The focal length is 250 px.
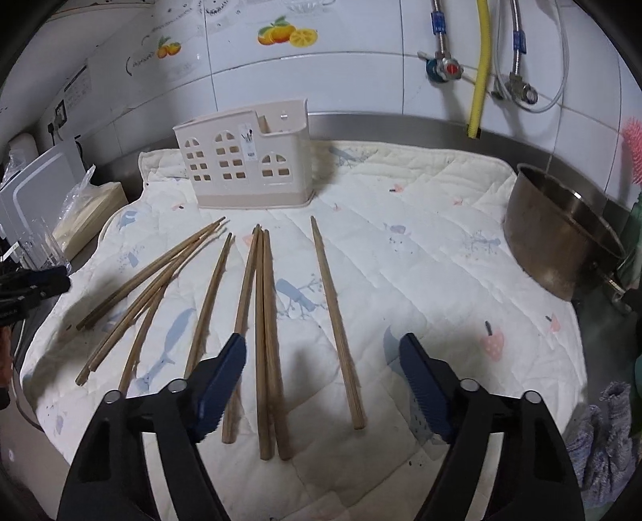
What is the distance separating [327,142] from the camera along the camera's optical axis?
0.357 metres

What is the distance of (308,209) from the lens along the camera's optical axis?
1.060 feet

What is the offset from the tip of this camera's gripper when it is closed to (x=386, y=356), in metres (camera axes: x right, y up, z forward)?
(0.046, -0.024, 0.036)

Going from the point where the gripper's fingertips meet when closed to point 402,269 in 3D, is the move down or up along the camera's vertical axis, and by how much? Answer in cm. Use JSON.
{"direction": "up", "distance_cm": 3.9}

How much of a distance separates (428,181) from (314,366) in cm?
32.9

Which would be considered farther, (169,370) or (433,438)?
(169,370)

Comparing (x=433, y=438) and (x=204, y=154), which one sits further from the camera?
(x=204, y=154)

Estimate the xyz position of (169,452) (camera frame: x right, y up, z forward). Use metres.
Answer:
(-0.039, -0.046, 0.041)

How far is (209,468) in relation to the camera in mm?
109

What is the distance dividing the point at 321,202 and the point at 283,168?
0.073 m

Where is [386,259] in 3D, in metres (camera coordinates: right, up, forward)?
(0.065, 0.013, 0.241)

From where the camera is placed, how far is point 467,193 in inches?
12.98

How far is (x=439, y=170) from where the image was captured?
33.8 centimetres

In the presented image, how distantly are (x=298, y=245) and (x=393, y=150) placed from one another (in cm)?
23.0

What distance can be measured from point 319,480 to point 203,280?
21.2 centimetres

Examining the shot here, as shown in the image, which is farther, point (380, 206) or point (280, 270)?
point (380, 206)

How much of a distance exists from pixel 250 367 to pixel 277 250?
5.27 inches

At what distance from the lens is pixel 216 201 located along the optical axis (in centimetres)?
34.3

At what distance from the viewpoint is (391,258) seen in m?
0.241

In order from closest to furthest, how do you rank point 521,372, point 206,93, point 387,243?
point 521,372
point 387,243
point 206,93

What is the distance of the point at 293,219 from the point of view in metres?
0.307

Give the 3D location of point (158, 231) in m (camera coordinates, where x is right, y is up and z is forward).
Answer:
(-0.253, 0.064, 0.321)

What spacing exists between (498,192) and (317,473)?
1.459 ft

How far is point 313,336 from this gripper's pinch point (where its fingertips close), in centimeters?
5.6

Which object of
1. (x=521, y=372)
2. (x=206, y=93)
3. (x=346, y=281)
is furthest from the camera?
(x=206, y=93)

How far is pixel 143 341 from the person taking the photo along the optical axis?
0.597 feet

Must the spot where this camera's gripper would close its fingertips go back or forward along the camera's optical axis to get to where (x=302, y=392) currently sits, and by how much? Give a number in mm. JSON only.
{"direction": "forward", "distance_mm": 22}
